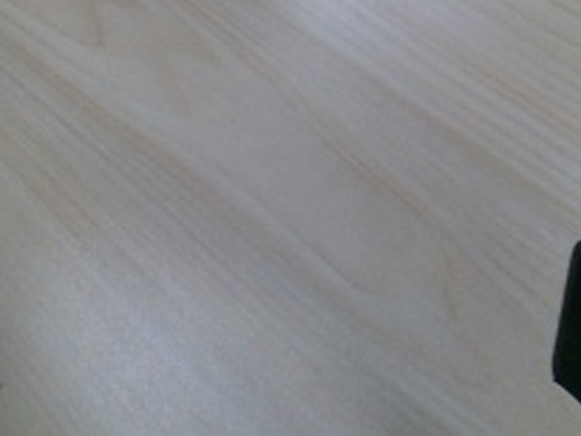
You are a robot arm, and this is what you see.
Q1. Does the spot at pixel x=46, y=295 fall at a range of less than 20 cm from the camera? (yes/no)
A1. Yes.

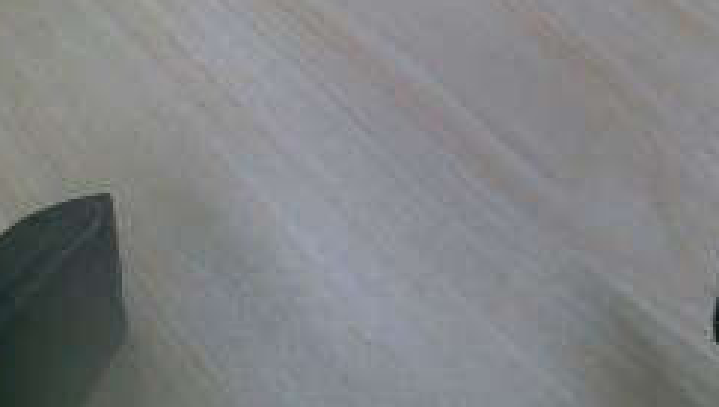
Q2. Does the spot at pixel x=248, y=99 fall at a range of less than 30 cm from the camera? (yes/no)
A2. Yes.

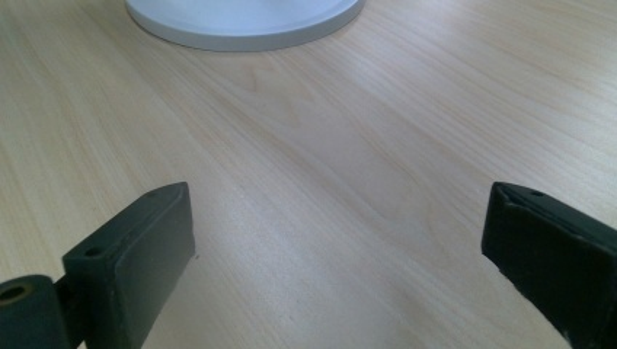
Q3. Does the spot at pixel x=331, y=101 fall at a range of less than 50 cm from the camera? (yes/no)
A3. Yes.

